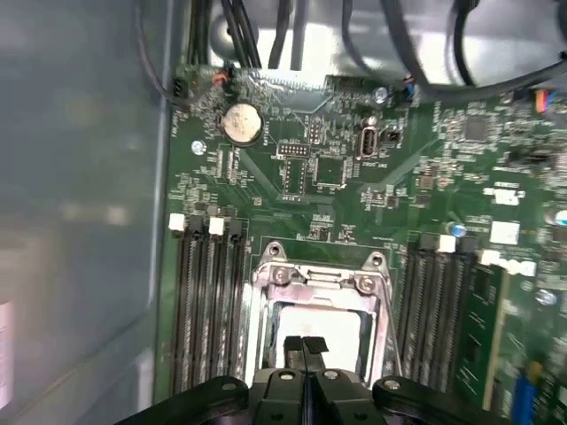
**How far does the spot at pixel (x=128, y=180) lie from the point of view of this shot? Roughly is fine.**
Approximately 16 cm.

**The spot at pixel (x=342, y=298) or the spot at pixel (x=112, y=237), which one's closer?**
The spot at pixel (x=112, y=237), I think.

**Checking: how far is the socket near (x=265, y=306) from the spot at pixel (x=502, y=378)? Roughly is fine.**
~14 cm

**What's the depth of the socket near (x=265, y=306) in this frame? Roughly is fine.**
The depth is 19 cm.

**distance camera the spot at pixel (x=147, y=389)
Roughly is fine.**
It's 20 cm away.

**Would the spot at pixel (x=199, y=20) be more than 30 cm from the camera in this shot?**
no

